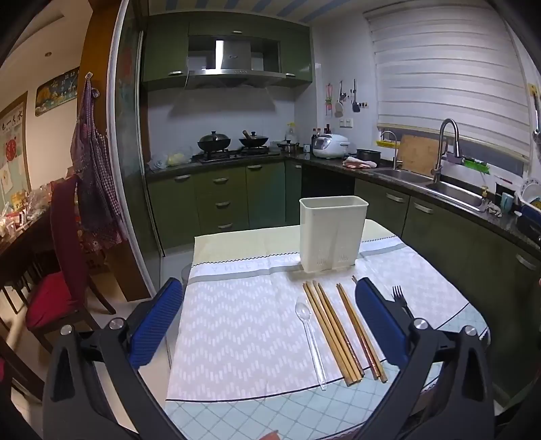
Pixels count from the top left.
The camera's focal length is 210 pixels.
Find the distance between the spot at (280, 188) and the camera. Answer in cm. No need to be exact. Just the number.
206

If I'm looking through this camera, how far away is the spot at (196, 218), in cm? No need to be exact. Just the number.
182

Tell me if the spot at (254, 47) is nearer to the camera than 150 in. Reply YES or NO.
YES.

